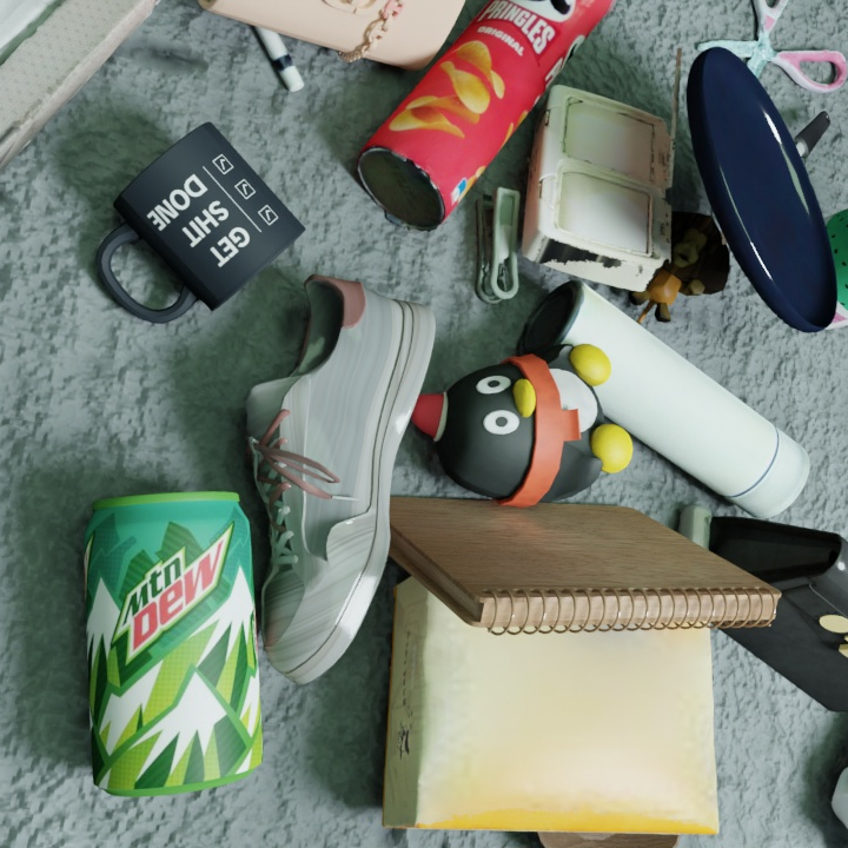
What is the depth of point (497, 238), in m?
0.720
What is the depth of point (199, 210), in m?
0.568
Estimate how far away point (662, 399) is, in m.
0.734
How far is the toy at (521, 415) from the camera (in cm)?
67.6
